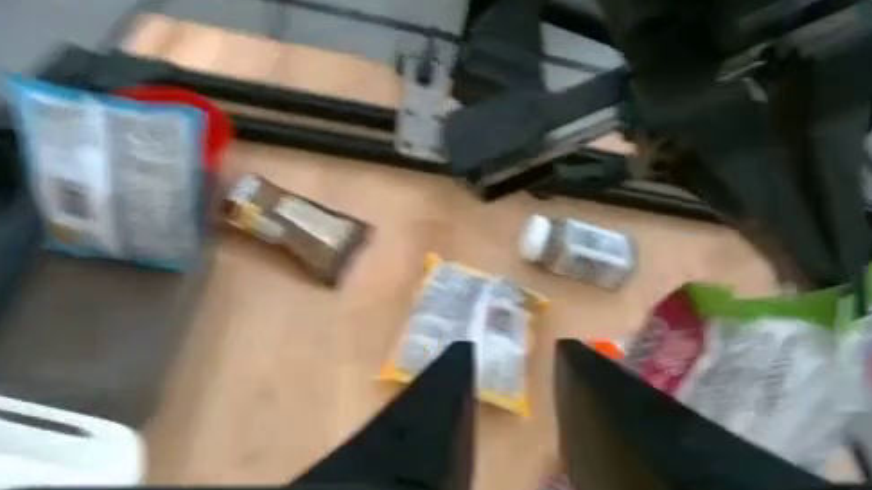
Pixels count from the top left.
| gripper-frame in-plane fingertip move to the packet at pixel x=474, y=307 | Right: 0.1 in; down: 5.6 in. |
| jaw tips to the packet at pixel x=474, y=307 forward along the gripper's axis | 13.0 in. |
